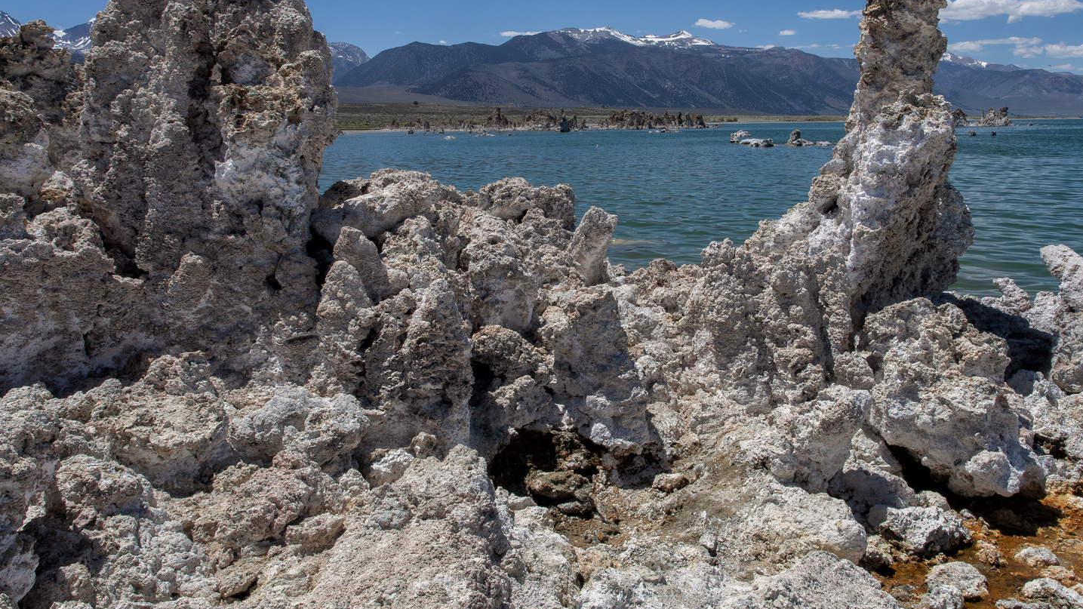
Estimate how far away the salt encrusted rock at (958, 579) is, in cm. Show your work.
Endpoints: (927, 576), (988, 592)
True span ≈ 30.4 cm
Span in the image = √((988 − 927)² + (592 − 576)²) = 63 px
Focal length ≈ 680 px
Distance = focal length × true span ÷ span in the image = 680 × 30.4 ÷ 63 = 328.1 cm
